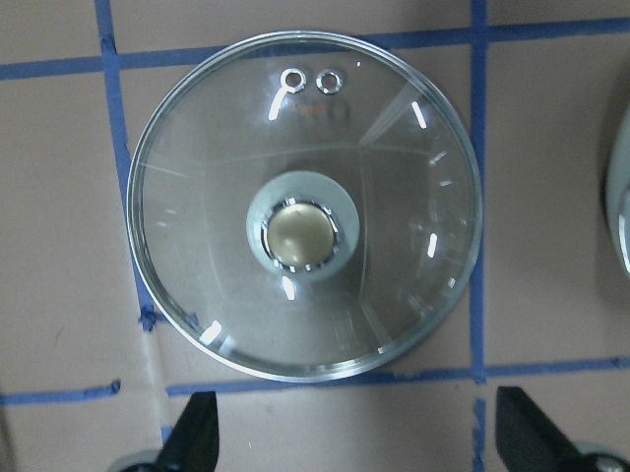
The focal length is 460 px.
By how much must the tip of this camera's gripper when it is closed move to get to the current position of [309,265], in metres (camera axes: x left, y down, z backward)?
(0.018, -0.041, -0.108)

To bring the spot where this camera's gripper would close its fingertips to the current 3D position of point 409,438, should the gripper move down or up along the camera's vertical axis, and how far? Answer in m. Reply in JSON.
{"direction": "down", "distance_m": 0.098}

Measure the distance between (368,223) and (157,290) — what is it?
6.17 inches

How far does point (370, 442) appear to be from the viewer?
1.150ft

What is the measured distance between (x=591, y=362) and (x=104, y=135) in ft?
1.256

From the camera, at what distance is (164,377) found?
13.44 inches

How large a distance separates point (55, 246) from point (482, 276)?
11.96 inches

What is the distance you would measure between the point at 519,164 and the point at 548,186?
2.6 cm

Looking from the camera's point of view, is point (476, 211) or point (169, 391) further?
point (169, 391)

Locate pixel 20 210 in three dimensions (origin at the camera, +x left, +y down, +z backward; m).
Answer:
(0.209, -0.017, -0.317)

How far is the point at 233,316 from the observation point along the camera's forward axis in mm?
331

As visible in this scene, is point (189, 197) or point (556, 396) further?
point (556, 396)

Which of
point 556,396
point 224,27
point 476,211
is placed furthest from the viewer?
point 556,396

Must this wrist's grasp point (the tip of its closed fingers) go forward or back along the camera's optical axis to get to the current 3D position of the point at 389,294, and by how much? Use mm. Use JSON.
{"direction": "forward", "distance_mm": 166}

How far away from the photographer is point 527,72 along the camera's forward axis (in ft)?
0.970

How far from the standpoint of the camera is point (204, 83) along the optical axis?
0.297 m

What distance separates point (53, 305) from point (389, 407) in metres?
0.259

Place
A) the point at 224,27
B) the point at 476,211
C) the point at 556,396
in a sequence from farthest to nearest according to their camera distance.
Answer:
1. the point at 556,396
2. the point at 476,211
3. the point at 224,27

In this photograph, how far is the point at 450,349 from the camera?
1.099 ft

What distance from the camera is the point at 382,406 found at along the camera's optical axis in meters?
0.344

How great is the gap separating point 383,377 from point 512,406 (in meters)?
0.215

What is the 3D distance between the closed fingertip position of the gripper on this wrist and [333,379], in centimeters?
18.4

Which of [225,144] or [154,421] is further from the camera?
[154,421]

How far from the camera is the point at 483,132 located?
304 millimetres

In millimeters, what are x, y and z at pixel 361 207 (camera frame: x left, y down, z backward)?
(-29, -19, -315)

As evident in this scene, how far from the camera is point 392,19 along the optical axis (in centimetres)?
29.0

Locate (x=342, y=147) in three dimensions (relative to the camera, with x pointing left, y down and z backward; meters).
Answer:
(-0.015, -0.059, -0.306)
